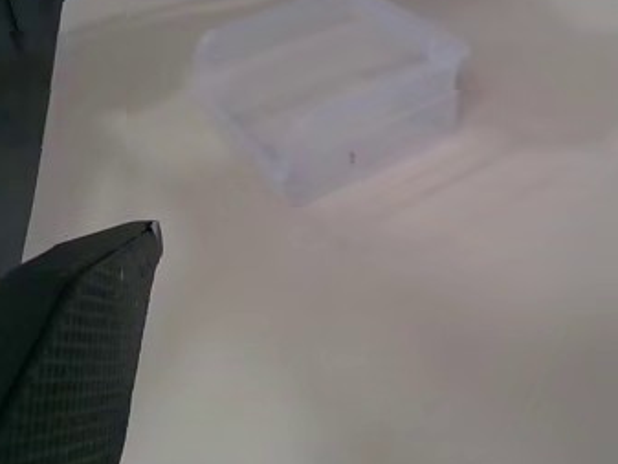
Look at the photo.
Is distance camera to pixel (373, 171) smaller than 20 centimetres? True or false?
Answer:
false
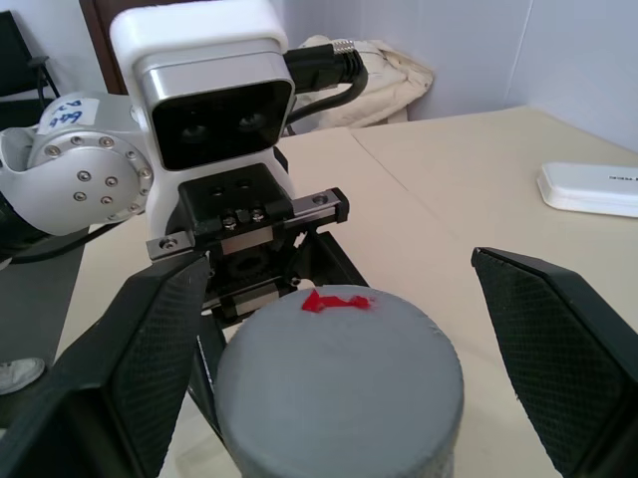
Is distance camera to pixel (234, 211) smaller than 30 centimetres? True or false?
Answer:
true
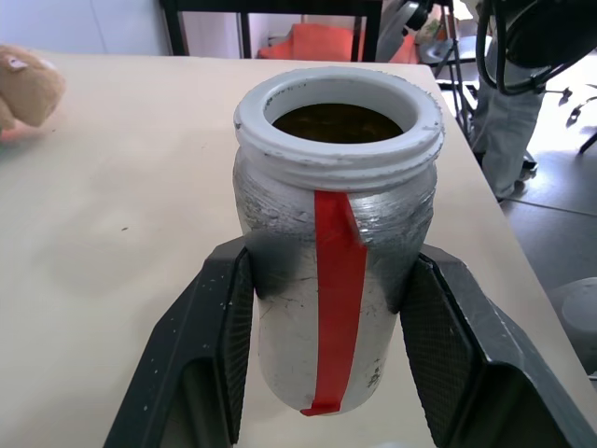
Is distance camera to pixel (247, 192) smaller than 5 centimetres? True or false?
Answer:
false
